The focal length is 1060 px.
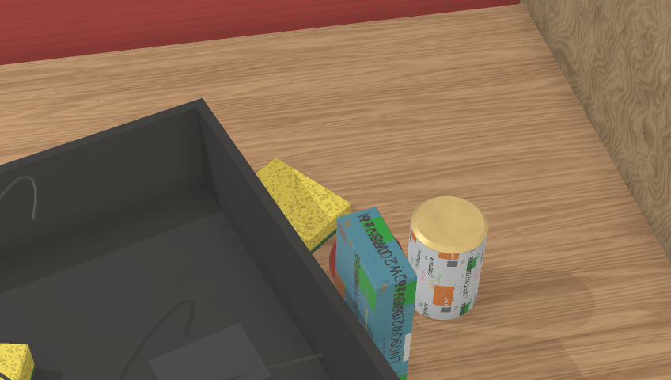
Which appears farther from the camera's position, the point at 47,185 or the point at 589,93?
the point at 589,93

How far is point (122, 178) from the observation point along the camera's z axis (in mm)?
1118

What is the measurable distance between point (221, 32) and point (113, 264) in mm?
419

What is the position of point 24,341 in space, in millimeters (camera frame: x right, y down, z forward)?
(-304, 148, 1036)

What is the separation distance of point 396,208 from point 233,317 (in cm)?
22.9

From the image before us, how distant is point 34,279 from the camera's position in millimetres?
1091

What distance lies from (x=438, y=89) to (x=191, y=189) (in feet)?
1.12

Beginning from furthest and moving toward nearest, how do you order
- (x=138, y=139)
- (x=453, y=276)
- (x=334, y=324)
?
(x=138, y=139) → (x=453, y=276) → (x=334, y=324)

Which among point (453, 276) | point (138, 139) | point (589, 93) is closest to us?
point (453, 276)

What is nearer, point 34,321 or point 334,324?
point 334,324

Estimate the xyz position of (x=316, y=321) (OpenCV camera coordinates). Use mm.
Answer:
(-17, 123, 985)

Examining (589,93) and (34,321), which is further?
(589,93)

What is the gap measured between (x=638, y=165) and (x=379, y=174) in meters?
0.29

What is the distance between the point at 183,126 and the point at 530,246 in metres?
0.39

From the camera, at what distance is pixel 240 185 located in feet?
3.48

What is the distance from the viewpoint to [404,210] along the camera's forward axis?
1170 millimetres

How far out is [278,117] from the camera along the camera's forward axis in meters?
1.28

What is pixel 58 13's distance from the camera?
132.9 centimetres

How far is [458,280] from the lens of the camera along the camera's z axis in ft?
3.34

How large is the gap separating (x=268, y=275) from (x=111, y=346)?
170 millimetres

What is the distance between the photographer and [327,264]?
43.86 inches

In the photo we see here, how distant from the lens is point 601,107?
1239 millimetres

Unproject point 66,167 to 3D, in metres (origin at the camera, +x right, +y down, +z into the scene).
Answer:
(-0.273, -0.023, 1.070)
